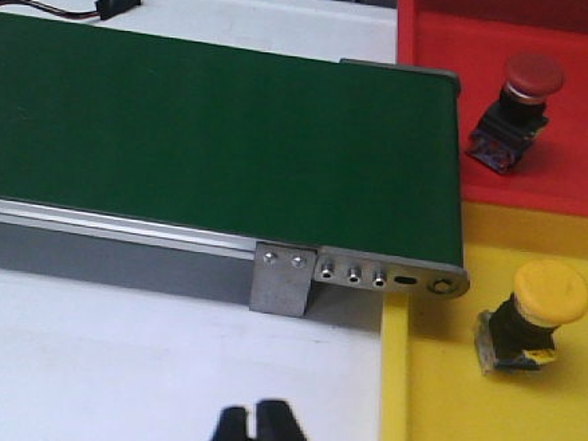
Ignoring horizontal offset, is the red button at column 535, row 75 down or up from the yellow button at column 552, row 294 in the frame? up
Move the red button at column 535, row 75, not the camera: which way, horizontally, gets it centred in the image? left
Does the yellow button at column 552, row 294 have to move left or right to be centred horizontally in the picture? left
